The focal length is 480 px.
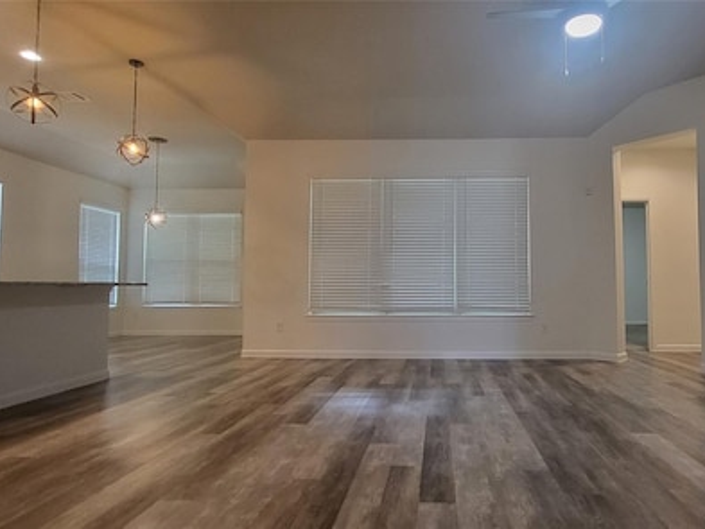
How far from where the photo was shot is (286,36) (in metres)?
3.88

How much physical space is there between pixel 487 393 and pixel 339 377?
1554 millimetres

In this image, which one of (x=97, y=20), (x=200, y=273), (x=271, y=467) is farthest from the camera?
(x=200, y=273)

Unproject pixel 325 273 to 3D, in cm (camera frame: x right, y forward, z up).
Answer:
(-31, 637, -11)

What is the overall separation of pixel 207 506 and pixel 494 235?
4.83 meters

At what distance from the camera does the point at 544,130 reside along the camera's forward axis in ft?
18.2

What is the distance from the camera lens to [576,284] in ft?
18.7

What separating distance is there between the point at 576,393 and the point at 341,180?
12.9 ft

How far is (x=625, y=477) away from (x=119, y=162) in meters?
8.19

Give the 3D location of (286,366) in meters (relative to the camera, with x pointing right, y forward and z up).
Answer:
(-0.70, 5.59, -1.14)

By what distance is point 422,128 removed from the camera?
18.8 feet

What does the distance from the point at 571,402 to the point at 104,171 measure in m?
8.02

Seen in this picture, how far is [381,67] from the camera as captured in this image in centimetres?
427

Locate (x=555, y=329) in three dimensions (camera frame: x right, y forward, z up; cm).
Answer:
(254, 572, -81)

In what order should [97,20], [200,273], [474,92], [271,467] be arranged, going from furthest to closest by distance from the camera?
[200,273] → [474,92] → [97,20] → [271,467]

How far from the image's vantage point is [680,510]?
168 centimetres

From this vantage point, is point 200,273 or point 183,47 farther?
point 200,273

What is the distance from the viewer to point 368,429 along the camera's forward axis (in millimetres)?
2962

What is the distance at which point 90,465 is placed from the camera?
2.58m

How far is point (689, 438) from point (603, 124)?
4052mm

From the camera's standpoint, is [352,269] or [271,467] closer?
[271,467]

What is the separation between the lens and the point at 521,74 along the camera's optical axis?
13.8ft

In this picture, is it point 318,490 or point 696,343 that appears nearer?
point 318,490
